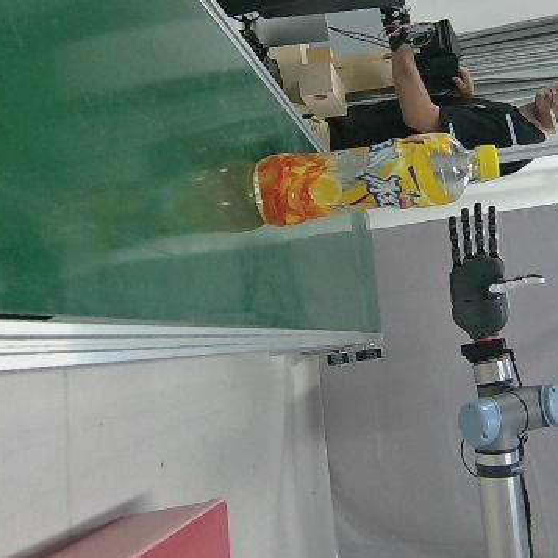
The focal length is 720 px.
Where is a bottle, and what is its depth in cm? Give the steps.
Position in the image: (414, 171)
Edge pixels: (372, 145), (380, 207)
Apparent span = sqrt((380 - 372)^2 + (207 - 145)^2) = 63 px
Physical span: about 5.7 cm
Depth = focal length * physical span / apparent span = 720 * 5.7 / 63 = 65.1 cm
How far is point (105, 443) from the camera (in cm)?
72.5
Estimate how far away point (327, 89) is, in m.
2.008
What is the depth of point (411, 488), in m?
1.691
